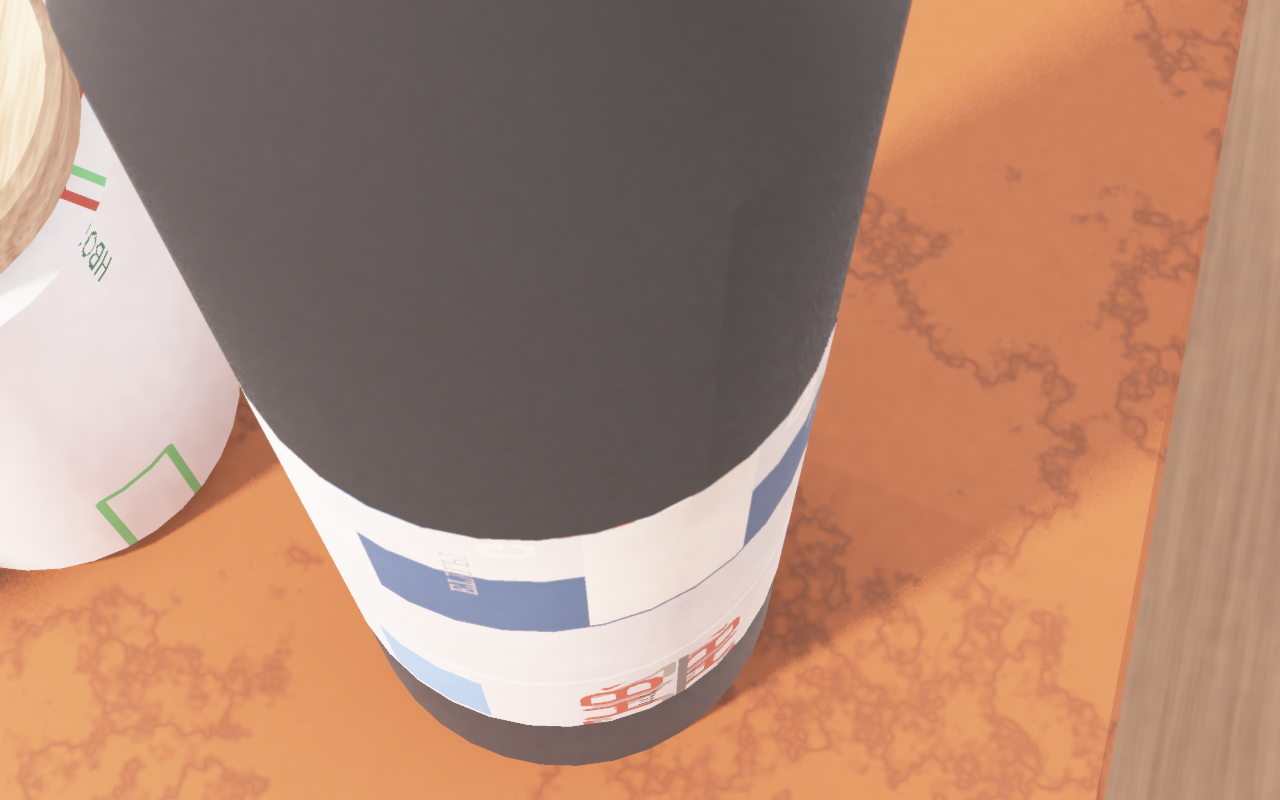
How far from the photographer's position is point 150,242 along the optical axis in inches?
13.04

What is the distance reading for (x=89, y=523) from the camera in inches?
14.64

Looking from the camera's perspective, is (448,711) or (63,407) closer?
(63,407)

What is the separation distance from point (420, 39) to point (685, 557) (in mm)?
128

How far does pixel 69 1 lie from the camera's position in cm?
16.9

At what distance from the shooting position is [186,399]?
1.208 feet

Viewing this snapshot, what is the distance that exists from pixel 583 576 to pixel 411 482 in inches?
1.63

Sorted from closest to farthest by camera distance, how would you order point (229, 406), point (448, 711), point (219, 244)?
point (219, 244)
point (448, 711)
point (229, 406)

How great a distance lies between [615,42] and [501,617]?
0.136 meters

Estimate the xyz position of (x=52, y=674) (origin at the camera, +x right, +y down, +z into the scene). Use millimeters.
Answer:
(-125, 58, 387)

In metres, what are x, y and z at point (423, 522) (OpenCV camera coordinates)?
(-0.028, 0.016, 0.234)

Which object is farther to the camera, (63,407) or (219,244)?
(63,407)

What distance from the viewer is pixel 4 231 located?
0.934 feet

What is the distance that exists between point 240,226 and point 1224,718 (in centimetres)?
97.5

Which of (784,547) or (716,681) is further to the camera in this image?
(784,547)

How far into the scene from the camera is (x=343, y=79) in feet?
0.497

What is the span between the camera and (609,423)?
201 millimetres

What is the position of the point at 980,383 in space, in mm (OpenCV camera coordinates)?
(77, -4, 411)

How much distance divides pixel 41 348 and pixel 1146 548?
0.234 metres

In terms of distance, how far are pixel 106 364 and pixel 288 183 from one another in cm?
18.2

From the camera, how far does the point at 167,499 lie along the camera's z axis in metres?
0.386

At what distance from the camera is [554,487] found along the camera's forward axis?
0.712 ft

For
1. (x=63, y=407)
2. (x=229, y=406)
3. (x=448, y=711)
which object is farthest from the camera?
(x=229, y=406)
